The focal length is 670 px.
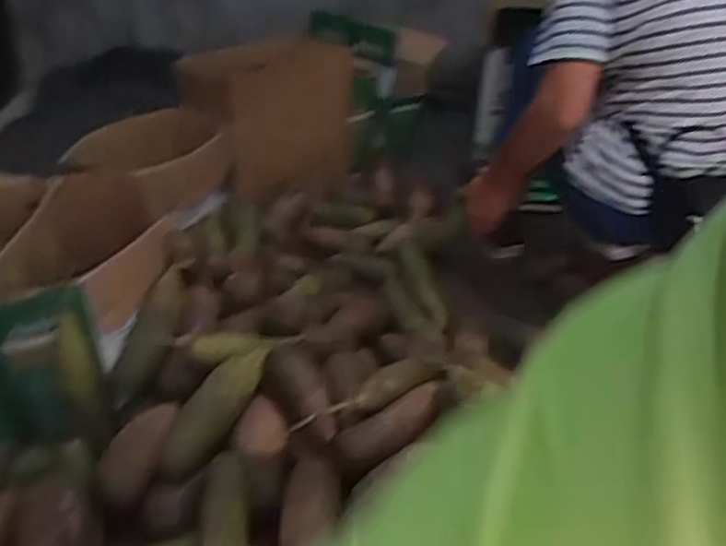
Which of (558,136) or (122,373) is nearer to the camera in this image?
(122,373)

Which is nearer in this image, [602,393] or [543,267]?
[602,393]

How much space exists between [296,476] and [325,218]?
2.301 feet

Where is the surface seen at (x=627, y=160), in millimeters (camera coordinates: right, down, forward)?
(413, -175, 1039)

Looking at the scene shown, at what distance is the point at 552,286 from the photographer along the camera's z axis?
1419 mm

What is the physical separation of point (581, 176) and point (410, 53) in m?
0.901

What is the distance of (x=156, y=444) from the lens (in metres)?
0.838

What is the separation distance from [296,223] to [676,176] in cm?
74.2

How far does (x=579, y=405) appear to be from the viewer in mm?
142

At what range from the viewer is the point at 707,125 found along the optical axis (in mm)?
999

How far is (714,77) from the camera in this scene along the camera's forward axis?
95.8 centimetres

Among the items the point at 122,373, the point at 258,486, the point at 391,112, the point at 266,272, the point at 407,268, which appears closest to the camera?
the point at 258,486

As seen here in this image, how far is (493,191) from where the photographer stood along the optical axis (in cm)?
122.3

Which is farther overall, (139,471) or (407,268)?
(407,268)

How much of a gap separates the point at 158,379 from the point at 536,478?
0.875 m

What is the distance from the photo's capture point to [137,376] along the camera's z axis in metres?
0.921

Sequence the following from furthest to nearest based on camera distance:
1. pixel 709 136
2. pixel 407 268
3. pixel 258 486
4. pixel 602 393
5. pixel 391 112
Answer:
pixel 391 112, pixel 407 268, pixel 709 136, pixel 258 486, pixel 602 393

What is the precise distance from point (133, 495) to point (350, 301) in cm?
50.4

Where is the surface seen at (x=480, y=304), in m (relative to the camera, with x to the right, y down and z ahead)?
(0.254, 0.069, 1.443)

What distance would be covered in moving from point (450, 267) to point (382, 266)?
15.2cm

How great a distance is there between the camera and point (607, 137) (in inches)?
41.73

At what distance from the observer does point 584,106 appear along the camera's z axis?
3.464 feet

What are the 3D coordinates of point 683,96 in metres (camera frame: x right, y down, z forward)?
(0.467, -0.257, 0.971)
